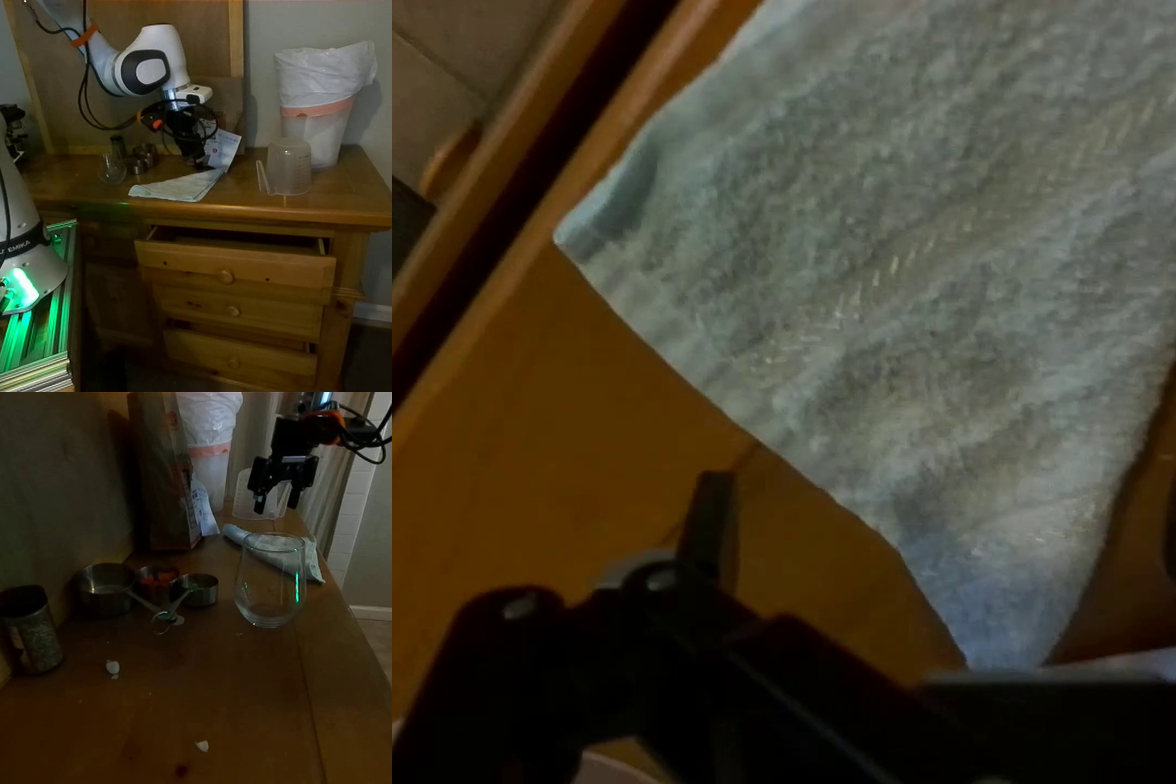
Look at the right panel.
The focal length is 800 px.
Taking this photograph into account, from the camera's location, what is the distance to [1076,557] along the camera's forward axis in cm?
26.0

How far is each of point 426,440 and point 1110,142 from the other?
20.4 cm

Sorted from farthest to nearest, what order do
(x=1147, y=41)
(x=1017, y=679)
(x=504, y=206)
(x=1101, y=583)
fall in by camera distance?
(x=504, y=206), (x=1101, y=583), (x=1147, y=41), (x=1017, y=679)

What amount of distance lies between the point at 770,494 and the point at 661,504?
0.112 feet

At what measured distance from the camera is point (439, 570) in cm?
25.9

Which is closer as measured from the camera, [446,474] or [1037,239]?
[1037,239]

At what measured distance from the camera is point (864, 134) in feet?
0.631

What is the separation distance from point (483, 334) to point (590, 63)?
12.8cm

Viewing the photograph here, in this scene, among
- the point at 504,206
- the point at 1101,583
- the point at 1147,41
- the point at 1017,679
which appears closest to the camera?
the point at 1017,679

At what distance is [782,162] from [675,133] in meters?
0.026

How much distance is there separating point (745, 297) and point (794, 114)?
0.048 m

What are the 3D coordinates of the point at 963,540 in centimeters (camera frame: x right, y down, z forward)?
(5.8, 4.8, 25.5)

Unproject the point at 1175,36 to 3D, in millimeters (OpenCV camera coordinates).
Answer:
(91, -83, 183)

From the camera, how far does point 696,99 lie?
18.8 cm

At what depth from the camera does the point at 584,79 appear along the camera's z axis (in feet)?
0.974

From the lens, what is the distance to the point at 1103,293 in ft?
0.702

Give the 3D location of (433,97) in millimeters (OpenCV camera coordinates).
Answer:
(-447, -377, 1036)

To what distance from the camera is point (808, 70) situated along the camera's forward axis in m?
0.184

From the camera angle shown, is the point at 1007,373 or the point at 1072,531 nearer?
the point at 1007,373

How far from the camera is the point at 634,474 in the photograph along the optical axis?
24.2 centimetres

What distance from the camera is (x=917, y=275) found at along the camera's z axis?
8.31 inches

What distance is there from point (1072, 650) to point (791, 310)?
16.6 cm

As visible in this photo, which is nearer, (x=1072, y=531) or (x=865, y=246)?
(x=865, y=246)
